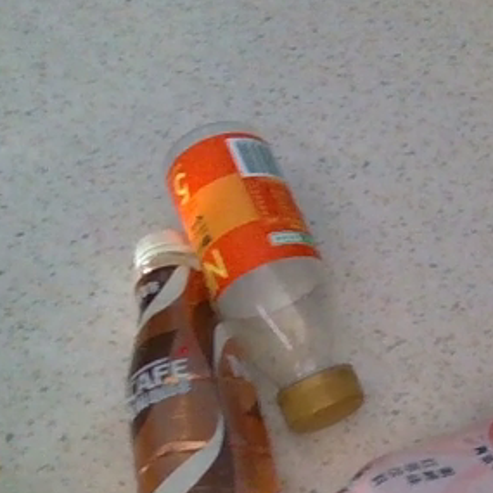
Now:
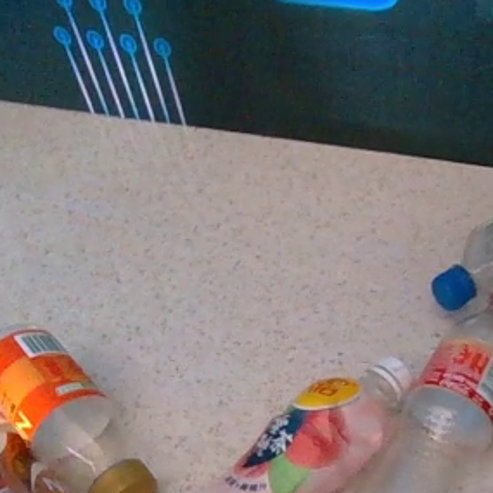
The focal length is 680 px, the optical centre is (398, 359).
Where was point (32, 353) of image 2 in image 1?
[246, 171]
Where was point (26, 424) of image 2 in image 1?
[220, 271]
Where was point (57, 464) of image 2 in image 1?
[246, 335]
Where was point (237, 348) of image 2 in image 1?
[492, 235]
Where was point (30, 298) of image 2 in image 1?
[236, 77]
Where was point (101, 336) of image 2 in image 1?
[318, 160]
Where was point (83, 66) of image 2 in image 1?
out of view
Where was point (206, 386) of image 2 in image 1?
[442, 276]
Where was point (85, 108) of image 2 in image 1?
out of view
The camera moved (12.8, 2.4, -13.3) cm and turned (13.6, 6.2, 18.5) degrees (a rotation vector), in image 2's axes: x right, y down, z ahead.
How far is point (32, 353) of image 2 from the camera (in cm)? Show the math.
Match in image 1: (246, 171)
Lens distortion: small
Corrected for the turn = (246, 171) rotated by (-13.6, -6.2, -18.5) degrees = (146, 400)
Disparity in x = 146 − 32 = 114 px
Pixels from centre = 146 − 398 = -252 px
Depth = (focal length × move right − pixels from centre × move ahead) ÷ disparity = (680 × 12.8 − (-252) × (-13.3)) ÷ 114 = (8704 − 3351.6) ÷ 114 = 5352.4 ÷ 114 = 47.0 cm
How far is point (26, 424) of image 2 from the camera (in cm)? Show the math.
Match in image 1: (220, 271)
Lens distortion: small
Corrected for the turn = (220, 271) rotated by (-13.6, -6.2, -18.5) degrees = (145, 506)
Disparity in x = 145 − 26 = 119 px
Pixels from centre = 145 − 398 = -253 px
Depth = (focal length × move right − pixels from centre × move ahead) ÷ disparity = (680 × 12.8 − (-253) × (-13.3)) ÷ 119 = (8704 − 3364.9) ÷ 119 = 5339.1 ÷ 119 = 44.9 cm
